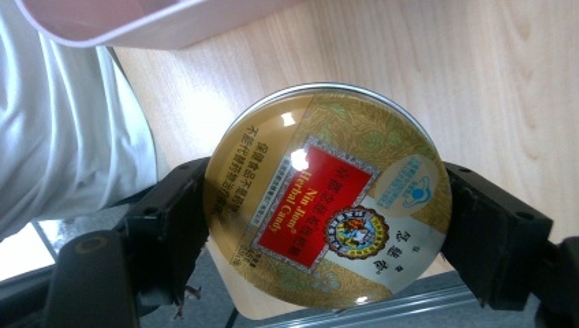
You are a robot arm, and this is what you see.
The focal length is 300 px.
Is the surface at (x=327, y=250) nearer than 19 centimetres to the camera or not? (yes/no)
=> yes
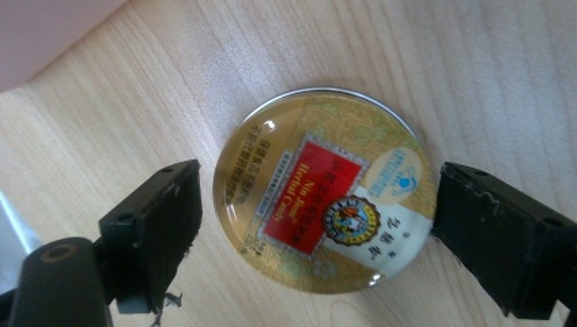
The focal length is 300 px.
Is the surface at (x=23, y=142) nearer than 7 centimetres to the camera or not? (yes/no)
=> no
